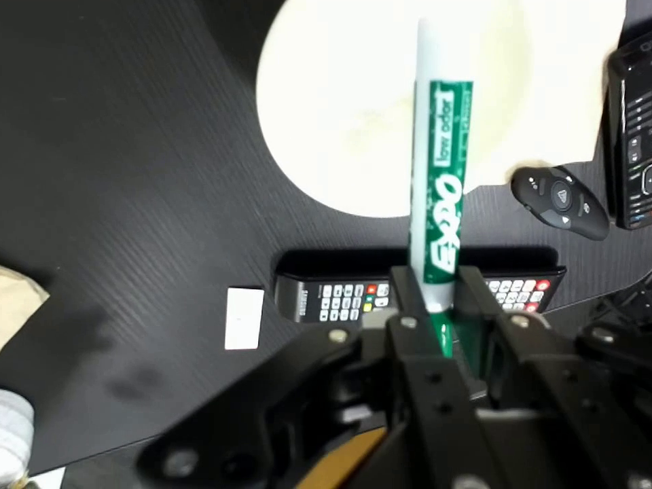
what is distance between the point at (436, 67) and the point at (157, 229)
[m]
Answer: 0.231m or so.
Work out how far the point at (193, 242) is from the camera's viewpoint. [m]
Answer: I'd say 0.329m.
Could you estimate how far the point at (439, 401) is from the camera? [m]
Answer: That's 0.090m.
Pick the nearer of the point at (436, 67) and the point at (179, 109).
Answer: Pretty sure it's the point at (436, 67).
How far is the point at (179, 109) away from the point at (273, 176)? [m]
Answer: approx 0.066m
